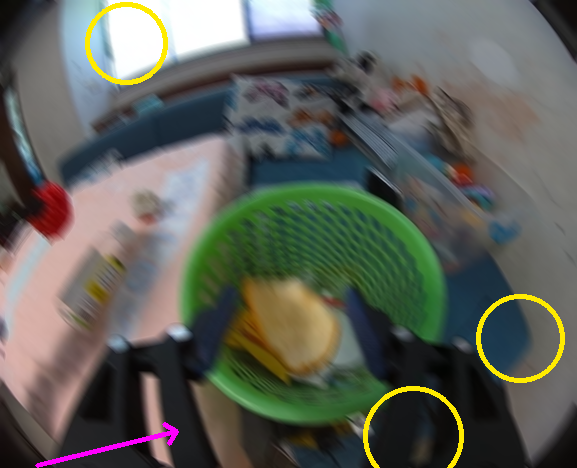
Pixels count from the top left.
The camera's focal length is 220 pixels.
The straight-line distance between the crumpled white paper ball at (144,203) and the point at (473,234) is 65.4 centimeters.
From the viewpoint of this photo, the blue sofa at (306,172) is 91.3 centimeters away.
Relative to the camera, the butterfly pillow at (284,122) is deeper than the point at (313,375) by 76.4 centimeters.
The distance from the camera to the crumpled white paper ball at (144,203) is 28.2 centimeters.
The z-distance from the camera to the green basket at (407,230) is 23.1 centimeters.
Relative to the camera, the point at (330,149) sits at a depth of 104.6 centimeters.
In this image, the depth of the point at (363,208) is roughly 27.4 centimeters.
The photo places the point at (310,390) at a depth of 20.5 centimeters.
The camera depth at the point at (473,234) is 38.5 centimeters.
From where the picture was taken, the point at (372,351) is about 7.2 centimeters away.
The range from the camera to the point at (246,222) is 29.1 centimeters.
